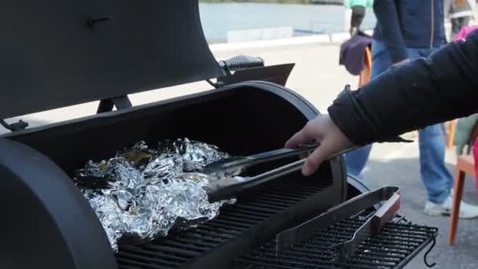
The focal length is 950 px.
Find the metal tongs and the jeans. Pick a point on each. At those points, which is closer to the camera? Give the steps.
Metal tongs: pixel (250, 161), depth ~ 222.0 cm
Jeans: pixel (425, 138), depth ~ 418.6 cm
Compare the depths: 222.0 < 418.6
Closer: metal tongs
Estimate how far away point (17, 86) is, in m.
2.031
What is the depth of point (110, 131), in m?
2.308
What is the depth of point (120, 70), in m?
2.286
